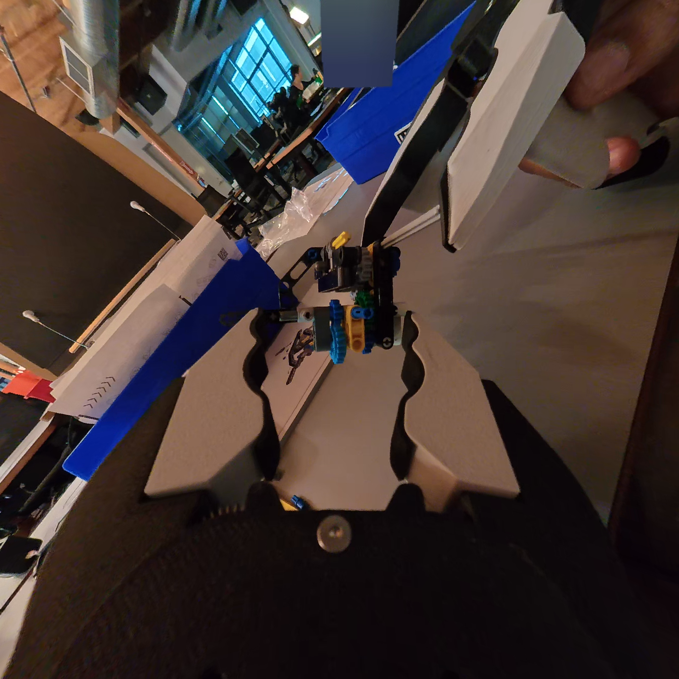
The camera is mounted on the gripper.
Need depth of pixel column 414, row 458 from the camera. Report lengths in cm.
7.1cm.

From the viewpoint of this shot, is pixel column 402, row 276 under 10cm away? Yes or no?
no

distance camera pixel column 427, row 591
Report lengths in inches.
Maybe 1.7in.

